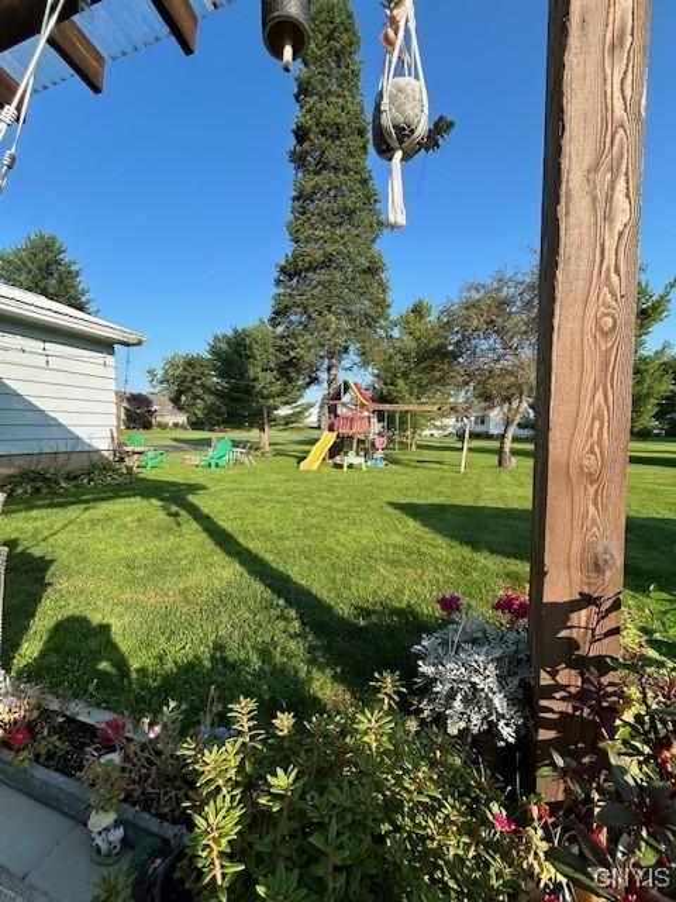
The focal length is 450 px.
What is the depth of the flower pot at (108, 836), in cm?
125.1
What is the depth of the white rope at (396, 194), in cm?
162.1
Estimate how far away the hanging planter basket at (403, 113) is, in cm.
163.4
